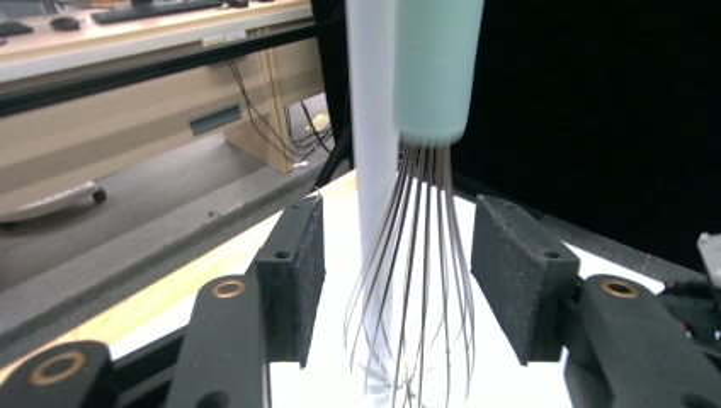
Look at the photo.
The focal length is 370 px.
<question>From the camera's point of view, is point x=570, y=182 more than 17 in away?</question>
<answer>yes</answer>
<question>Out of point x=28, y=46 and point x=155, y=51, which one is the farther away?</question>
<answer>point x=155, y=51</answer>
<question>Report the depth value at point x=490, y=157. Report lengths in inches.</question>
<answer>43.1 in</answer>
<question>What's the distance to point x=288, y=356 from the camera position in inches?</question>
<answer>3.1 in</answer>
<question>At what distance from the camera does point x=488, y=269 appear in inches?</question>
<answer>3.7 in</answer>
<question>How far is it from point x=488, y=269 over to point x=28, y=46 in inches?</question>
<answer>57.7 in</answer>
